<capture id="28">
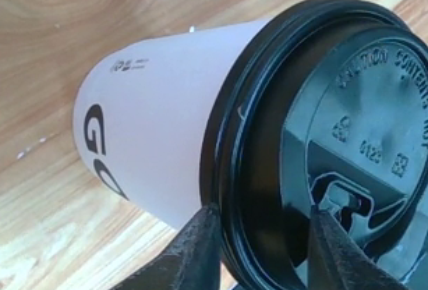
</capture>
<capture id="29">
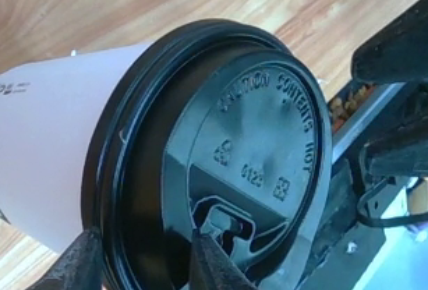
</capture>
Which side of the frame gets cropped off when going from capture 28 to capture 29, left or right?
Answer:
Left.
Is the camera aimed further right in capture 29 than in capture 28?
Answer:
Yes.
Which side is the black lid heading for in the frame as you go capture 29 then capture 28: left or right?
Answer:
Right.
